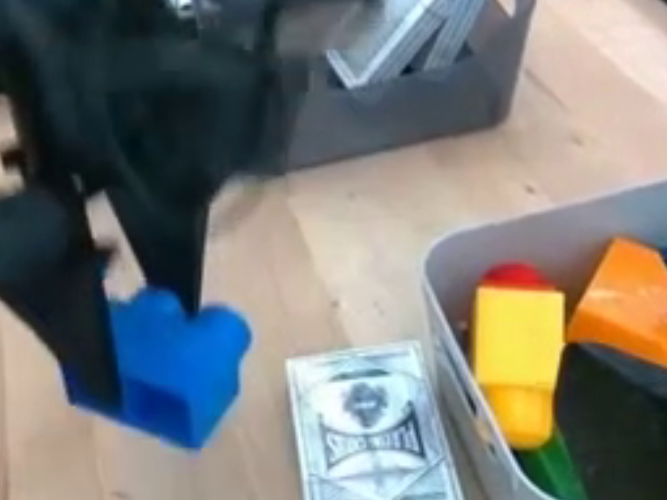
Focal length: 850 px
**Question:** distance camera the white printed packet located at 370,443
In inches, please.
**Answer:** Roughly 15.4 inches.

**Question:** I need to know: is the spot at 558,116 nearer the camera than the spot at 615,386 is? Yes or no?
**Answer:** No.

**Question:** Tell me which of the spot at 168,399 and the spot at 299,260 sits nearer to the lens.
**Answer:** The spot at 168,399.

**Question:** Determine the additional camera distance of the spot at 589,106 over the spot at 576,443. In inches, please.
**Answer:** Roughly 18.2 inches.

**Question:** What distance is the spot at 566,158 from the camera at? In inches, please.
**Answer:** Roughly 21.3 inches.

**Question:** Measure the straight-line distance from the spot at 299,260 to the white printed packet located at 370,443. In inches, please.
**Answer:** Roughly 5.5 inches.

